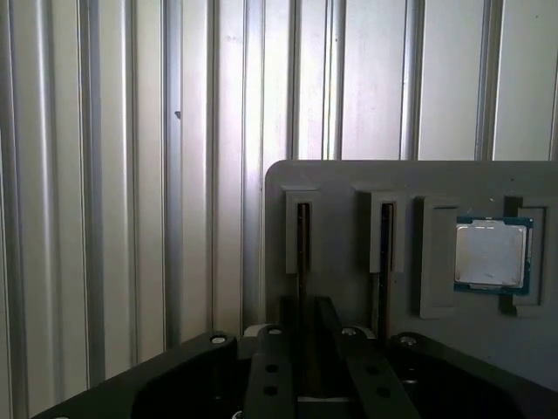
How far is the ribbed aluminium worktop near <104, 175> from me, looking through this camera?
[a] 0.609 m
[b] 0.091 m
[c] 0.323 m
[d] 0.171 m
d
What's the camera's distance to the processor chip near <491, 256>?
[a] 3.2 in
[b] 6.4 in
b
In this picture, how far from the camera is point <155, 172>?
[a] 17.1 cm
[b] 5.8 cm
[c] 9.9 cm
a
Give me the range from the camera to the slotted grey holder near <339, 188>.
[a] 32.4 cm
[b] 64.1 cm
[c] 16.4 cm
c
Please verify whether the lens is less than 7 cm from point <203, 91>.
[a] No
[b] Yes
a
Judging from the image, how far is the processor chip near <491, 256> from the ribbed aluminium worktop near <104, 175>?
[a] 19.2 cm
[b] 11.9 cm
a
